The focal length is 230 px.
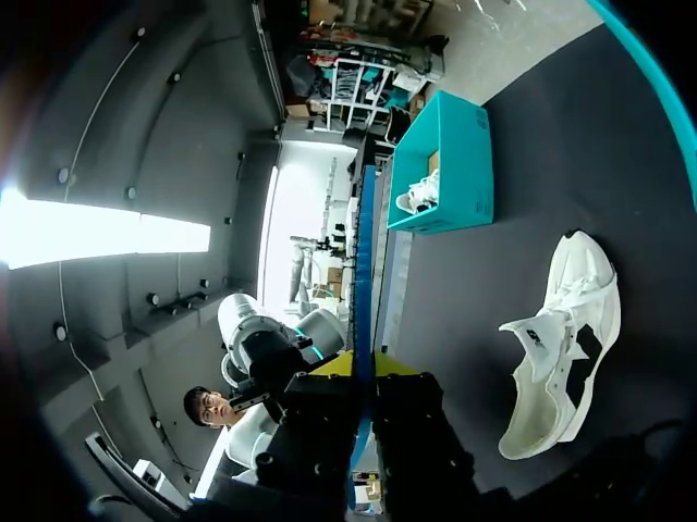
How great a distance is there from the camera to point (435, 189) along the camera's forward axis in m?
0.505

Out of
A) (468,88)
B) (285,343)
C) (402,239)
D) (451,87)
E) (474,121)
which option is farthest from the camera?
(451,87)

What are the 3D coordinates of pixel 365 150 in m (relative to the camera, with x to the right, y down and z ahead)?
(-0.007, -1.856, 3.292)

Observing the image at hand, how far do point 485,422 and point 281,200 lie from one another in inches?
193.78

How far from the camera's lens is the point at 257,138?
4250mm

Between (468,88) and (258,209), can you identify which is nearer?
(468,88)

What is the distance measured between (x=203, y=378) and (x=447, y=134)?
492.7cm

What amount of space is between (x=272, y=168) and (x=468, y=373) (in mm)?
5170

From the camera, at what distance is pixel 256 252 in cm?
446.5

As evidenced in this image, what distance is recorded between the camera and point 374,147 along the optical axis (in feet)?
10.885

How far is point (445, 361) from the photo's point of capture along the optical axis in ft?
1.773

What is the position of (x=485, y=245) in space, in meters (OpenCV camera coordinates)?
(0.258, -0.048, 0.446)

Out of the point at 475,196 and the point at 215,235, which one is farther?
the point at 215,235

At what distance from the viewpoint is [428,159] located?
75.6 centimetres

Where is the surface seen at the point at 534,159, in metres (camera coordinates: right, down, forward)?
(0.300, -0.193, 0.292)

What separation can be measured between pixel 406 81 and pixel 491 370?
3.488m

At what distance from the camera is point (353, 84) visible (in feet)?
8.859

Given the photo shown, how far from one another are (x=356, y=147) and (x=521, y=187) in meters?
4.572

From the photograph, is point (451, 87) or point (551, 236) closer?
point (551, 236)

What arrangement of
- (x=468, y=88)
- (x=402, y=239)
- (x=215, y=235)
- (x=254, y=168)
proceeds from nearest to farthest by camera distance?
(x=402, y=239) → (x=468, y=88) → (x=215, y=235) → (x=254, y=168)

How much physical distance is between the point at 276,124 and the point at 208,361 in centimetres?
529.6

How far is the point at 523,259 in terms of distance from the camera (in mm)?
331

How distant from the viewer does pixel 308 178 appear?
14.767ft
